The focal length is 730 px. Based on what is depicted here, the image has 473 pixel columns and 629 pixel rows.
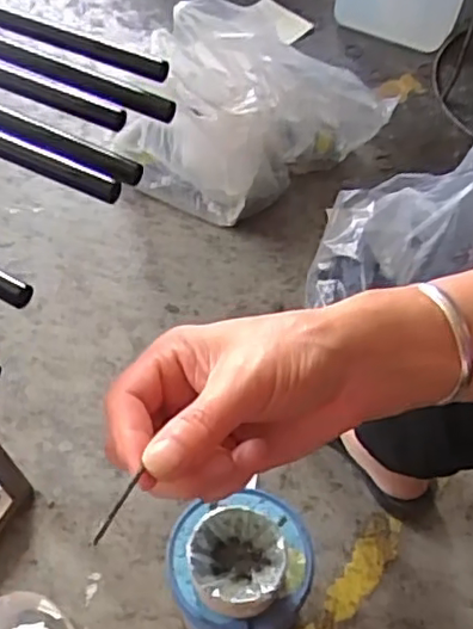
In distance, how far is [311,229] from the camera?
1.03 metres

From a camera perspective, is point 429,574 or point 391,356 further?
point 429,574

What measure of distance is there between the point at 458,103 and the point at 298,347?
3.275ft

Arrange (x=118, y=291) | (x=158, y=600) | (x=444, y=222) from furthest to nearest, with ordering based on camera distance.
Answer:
(x=118, y=291) > (x=444, y=222) > (x=158, y=600)

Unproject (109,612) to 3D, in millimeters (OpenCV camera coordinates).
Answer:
(-135, 316, 754)

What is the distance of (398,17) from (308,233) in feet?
1.43

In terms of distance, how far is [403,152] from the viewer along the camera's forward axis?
3.705 feet

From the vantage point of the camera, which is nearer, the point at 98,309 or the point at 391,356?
the point at 391,356

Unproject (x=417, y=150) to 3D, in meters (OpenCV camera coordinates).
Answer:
(0.277, -0.251, 1.135)

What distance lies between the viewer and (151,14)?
1289mm

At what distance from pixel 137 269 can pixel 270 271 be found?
0.18 metres

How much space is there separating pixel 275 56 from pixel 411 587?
69.5cm

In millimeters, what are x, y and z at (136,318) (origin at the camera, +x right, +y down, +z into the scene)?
(-130, 5, 944)

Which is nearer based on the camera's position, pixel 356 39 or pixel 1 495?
pixel 1 495

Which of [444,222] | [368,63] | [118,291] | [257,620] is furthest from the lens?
[368,63]

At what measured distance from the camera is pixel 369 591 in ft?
2.50

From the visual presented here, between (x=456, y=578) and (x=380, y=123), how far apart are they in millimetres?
623

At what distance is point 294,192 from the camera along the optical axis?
1.04 m

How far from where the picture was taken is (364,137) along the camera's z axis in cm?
106.8

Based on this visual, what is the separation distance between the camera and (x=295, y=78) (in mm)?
1015

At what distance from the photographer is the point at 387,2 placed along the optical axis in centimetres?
118.6

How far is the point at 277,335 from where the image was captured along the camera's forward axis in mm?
310

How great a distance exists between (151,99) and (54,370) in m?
0.60
